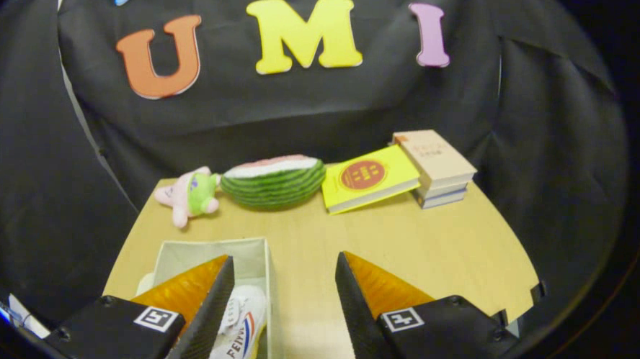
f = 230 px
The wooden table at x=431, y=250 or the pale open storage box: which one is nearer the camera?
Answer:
pale open storage box
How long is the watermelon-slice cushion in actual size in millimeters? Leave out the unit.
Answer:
276
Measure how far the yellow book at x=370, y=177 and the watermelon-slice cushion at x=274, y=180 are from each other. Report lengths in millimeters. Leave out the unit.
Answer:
274
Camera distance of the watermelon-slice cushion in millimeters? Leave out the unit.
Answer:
583
